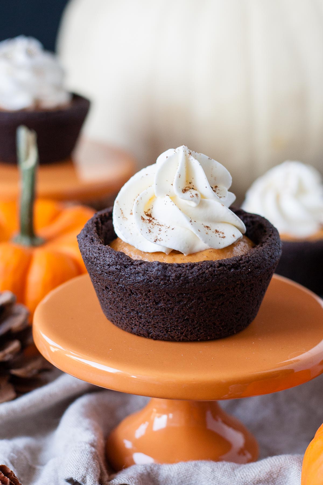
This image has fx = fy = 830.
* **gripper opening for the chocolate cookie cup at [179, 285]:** 6 centimeters
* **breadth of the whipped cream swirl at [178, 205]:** 4 centimeters
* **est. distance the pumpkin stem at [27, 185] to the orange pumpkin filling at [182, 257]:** 13 centimeters
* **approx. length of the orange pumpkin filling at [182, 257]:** 5 centimeters
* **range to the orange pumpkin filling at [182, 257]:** 28 centimeters
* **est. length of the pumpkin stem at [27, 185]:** 6 centimeters
